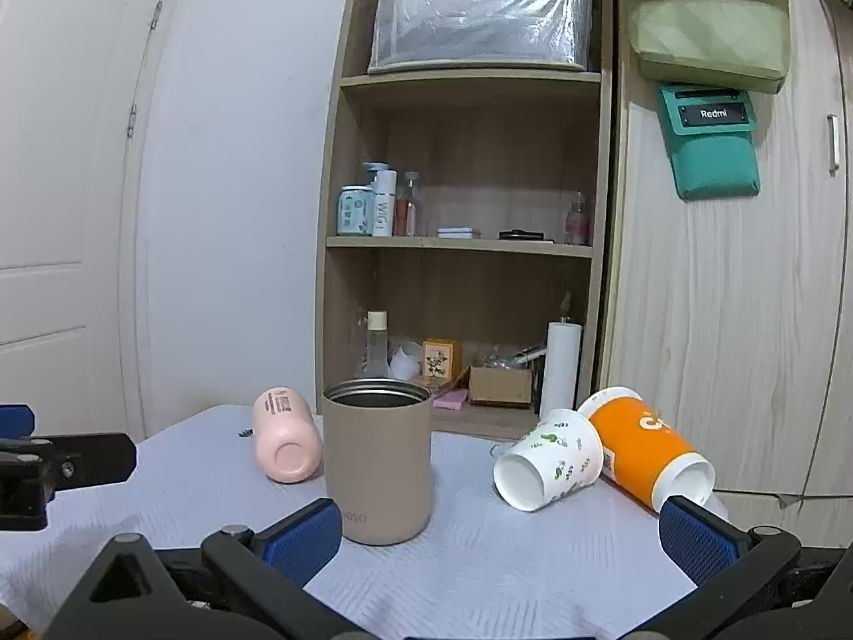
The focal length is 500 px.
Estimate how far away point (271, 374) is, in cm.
129.5
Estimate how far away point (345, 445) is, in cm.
30.7
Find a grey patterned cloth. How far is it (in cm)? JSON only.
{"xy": [580, 566], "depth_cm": 32.4}
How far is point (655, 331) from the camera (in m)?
0.716
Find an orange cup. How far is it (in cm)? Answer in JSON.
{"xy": [650, 461], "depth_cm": 40.0}
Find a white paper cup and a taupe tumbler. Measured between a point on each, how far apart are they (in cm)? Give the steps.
White paper cup: pixel (558, 458), depth ≈ 39.6 cm
Taupe tumbler: pixel (378, 422), depth ≈ 30.0 cm
Offset in the image plane ≈ 12.8 cm
Depth offset = 39.6 − 30.0 = 9.6 cm
Total distance = √(offset in the image plane² + depth offset²) = √(12.8² + 9.6²) = 16.0 cm
